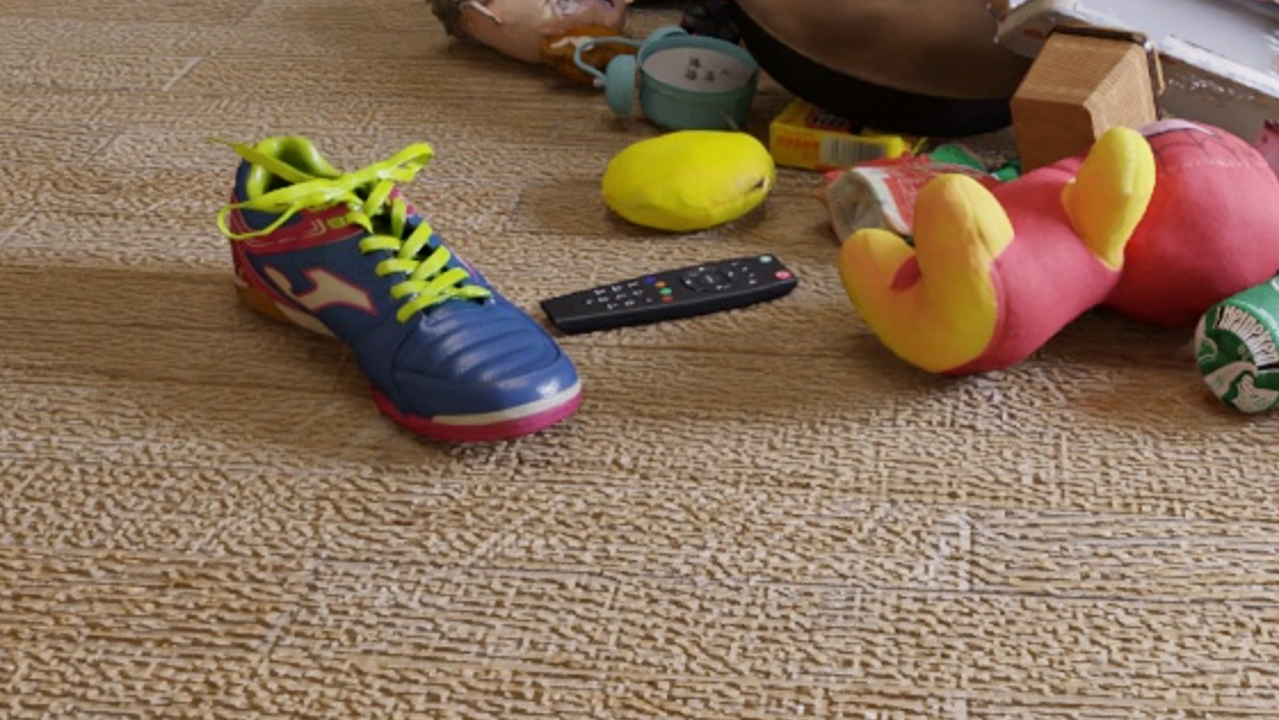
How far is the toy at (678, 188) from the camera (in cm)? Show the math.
Opposite edges: (601, 181), (774, 181)
Physical span across the line of sight ~ 9.3 cm
Span in the image = 774 - 601 = 173 px
Focal length ~ 2100 px
Depth = focal length * physical span / span in the image = 2100 * 9.3 / 173 = 112.9 cm
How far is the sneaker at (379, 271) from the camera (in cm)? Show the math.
Opposite edges: (278, 136), (480, 441)
Physical span across the line of sight ~ 16.5 cm
Span in the image = sqrt((480 - 278)**2 + (441 - 136)**2) = 366 px
Depth = focal length * physical span / span in the image = 2100 * 16.5 / 366 = 94.7 cm
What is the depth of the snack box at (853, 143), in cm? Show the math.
Opposite edges: (780, 110), (918, 152)
Physical span across the line of sight ~ 8.6 cm
Span in the image = sqrt((918 - 780)**2 + (152 - 110)**2) = 144 px
Depth = focal length * physical span / span in the image = 2100 * 8.6 / 144 = 125.4 cm
